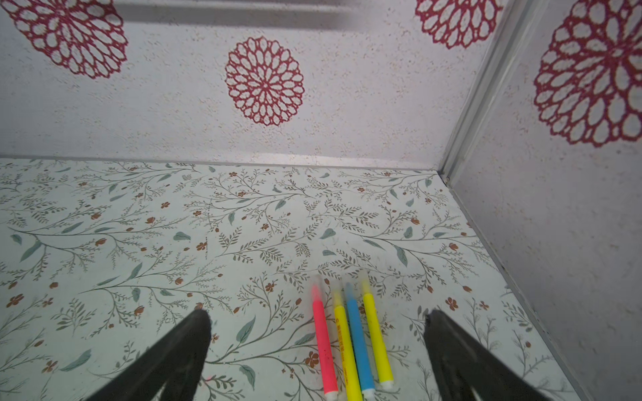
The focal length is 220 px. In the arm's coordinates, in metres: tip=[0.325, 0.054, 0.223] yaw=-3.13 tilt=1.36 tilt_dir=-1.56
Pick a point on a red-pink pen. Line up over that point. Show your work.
Red-pink pen: at (331, 386)
Where the gripper would land: below the picture
Offset right in the picture ≈ 0.013 m
Offset up in the picture ≈ 0.024 m
Picture right, in the arm's axes = (cos(yaw), sin(yaw)) = (cos(-3.13), sin(-3.13)) = (-1.000, -0.012)
Picture up, in the arm's axes = (-sin(yaw), cos(yaw)) = (0.012, -1.000)
Move = offset right · picture right + offset up · picture up = 0.013 · (-1.000, -0.012) + 0.024 · (0.012, -1.000) = (-0.013, -0.024) m
Goal = tip + move = (0.325, 0.054) + (-0.013, -0.024) = (0.312, 0.030) m
Distance to move = √((-0.013)² + (-0.024)²) = 0.027 m
Lined up before moving (within 0.02 m)? 0.027 ≥ 0.02, so no
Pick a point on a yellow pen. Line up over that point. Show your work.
Yellow pen: at (348, 372)
Where the gripper would land: below the picture
Offset right in the picture ≈ 0.034 m
Offset up in the picture ≈ 0.036 m
Picture right, in the arm's axes = (cos(yaw), sin(yaw)) = (cos(-3.13), sin(-3.13)) = (-1.000, -0.012)
Picture up, in the arm's axes = (-sin(yaw), cos(yaw)) = (0.012, -1.000)
Move = offset right · picture right + offset up · picture up = 0.034 · (-1.000, -0.012) + 0.036 · (0.012, -1.000) = (-0.034, -0.036) m
Goal = tip + move = (0.325, 0.054) + (-0.034, -0.036) = (0.291, 0.018) m
Distance to move = √((-0.034)² + (-0.036)²) = 0.050 m
Lined up before moving (within 0.02 m)? 0.050 ≥ 0.02, so no
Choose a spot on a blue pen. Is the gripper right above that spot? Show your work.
Blue pen: at (366, 382)
Where the gripper would land: below the picture
Offset right in the picture ≈ 0.052 m
Offset up in the picture ≈ 0.027 m
Picture right, in the arm's axes = (cos(yaw), sin(yaw)) = (cos(-3.13), sin(-3.13)) = (-1.000, -0.012)
Picture up, in the arm's axes = (-sin(yaw), cos(yaw)) = (0.012, -1.000)
Move = offset right · picture right + offset up · picture up = 0.052 · (-1.000, -0.012) + 0.027 · (0.012, -1.000) = (-0.052, -0.028) m
Goal = tip + move = (0.325, 0.054) + (-0.052, -0.028) = (0.273, 0.026) m
Distance to move = √((-0.052)² + (-0.028)²) = 0.059 m
Lined up (within 0.02 m)? 0.059 ≥ 0.02, so no
